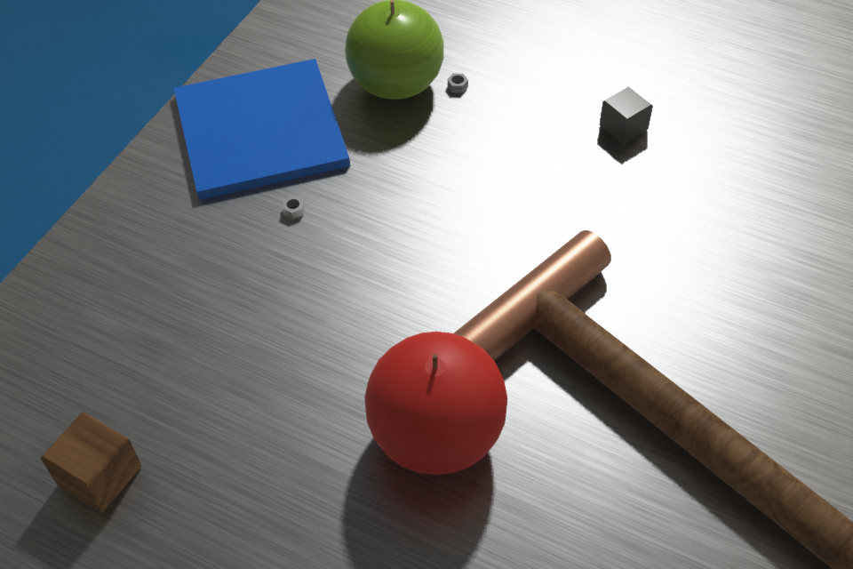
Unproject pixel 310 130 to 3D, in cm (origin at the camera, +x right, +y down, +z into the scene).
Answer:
(-7.8, -10.4, 74.5)

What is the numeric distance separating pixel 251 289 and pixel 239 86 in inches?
6.78

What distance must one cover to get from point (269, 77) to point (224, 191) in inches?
4.09

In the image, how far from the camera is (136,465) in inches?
23.49

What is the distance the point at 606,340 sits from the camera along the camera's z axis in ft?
2.026

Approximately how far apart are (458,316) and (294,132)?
182 millimetres

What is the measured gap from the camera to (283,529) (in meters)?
0.580

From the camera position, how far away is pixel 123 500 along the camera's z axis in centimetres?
59.1

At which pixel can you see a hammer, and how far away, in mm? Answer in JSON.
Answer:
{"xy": [655, 394], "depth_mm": 597}

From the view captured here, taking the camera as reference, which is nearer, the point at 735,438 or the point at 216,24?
the point at 735,438

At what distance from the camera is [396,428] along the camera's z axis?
1.820 feet

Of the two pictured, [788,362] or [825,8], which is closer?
[788,362]

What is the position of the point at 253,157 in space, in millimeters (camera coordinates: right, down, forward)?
(-114, -84, 730)

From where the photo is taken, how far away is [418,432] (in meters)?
0.550

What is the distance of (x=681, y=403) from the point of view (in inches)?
23.32

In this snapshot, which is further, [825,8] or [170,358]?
[825,8]

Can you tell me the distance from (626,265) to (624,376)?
0.324 ft

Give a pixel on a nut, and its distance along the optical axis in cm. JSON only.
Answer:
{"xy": [293, 203], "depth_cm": 71.3}

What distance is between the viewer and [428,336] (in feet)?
1.887
